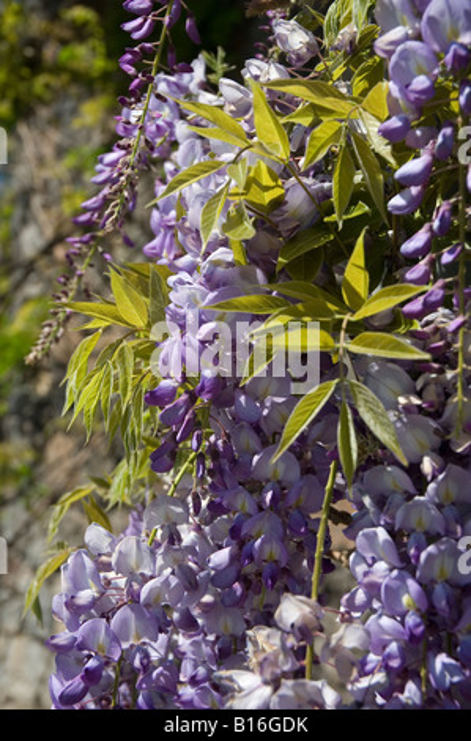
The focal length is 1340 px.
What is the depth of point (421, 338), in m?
0.63
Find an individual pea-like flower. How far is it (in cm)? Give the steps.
Pixel: (295, 41)
Edge pixels: (276, 19), (309, 59)
Apparent size = √((309 − 276)² + (59 − 19)²) = 52 px
True size ≈ 2.8 cm
Depth = focal length × true size / apparent size = 1340 × 2.8 / 52 = 72.2 cm
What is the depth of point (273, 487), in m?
0.67
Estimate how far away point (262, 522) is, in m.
0.67
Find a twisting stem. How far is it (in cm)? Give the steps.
Pixel: (320, 552)
Edge pixels: (306, 678), (333, 461)
Apparent size = √((333 − 306)² + (678 − 461)²) = 219 px
True size ≈ 10.1 cm
Depth = focal length × true size / apparent size = 1340 × 10.1 / 219 = 61.8 cm
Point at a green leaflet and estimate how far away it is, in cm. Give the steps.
Pixel: (370, 172)
Edge pixels: (353, 131), (386, 223)
Apparent size = √((386 − 353)² + (223 − 131)²) = 98 px
True size ≈ 4.7 cm
Depth = focal length × true size / apparent size = 1340 × 4.7 / 98 = 64.3 cm
